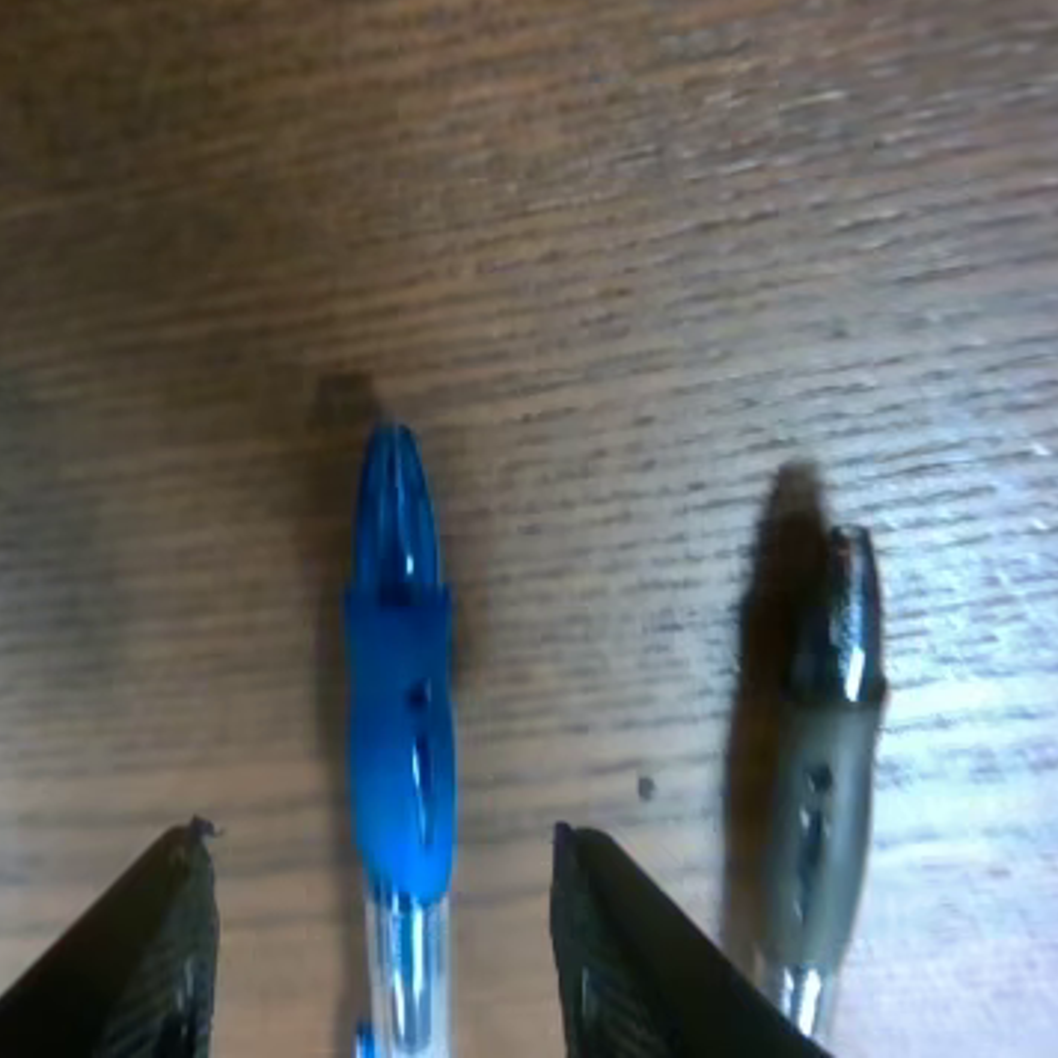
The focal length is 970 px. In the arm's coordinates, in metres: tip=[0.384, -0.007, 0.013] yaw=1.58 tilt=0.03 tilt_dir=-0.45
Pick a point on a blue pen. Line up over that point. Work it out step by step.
Blue pen: at (399, 702)
Spot straight below the gripper: (389, 799)
Gap right in the image ≈ 0.001 m
Gap up in the image ≈ 0.012 m
Image right, in the arm's axes = (cos(yaw), sin(yaw)) = (cos(1.58), sin(1.58)) = (-0.009, 1.000)
Image up, in the arm's axes = (-sin(yaw), cos(yaw)) = (-1.000, -0.009)
Move = gap right * image right + gap up * image up = 0.001 * (-0.009, 1.000) + 0.012 * (-1.000, -0.009) = (-0.012, 0.001) m
Goal = tip + move = (0.384, -0.007) + (-0.012, 0.001) = (0.372, -0.006) m
Distance to move = sqrt((-0.012)^2 + 0.001^2) = 0.012 m
Lined up already (within 0.02 m)? 0.012 < 0.02, so yes
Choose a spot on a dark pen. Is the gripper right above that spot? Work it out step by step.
Dark pen: at (809, 765)
Spot straight below the gripper: (389, 799)
Gap right in the image ≈ 0.046 m
Gap up in the image ≈ 0.003 m
Image right, in the arm's axes = (cos(yaw), sin(yaw)) = (cos(1.58), sin(1.58)) = (-0.009, 1.000)
Image up, in the arm's axes = (-sin(yaw), cos(yaw)) = (-1.000, -0.009)
Move = gap right * image right + gap up * image up = 0.046 * (-0.009, 1.000) + 0.003 * (-1.000, -0.009) = (-0.003, 0.046) m
Goal = tip + move = (0.384, -0.007) + (-0.003, 0.046) = (0.381, 0.039) m
Distance to move = sqrt((-0.003)^2 + 0.046^2) = 0.046 m
Lined up (within 0.02 m)? 0.046 >= 0.02, so no
